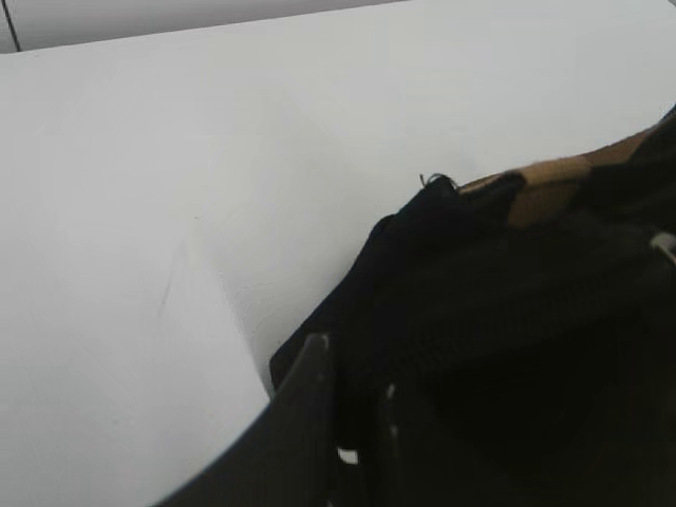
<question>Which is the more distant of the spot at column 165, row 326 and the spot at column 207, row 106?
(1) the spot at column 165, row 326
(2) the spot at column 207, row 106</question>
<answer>(2) the spot at column 207, row 106</answer>
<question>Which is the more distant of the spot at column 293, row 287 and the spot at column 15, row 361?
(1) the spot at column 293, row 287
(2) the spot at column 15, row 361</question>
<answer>(1) the spot at column 293, row 287</answer>
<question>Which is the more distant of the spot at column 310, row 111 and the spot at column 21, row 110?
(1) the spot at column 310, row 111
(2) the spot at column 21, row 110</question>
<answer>(1) the spot at column 310, row 111</answer>
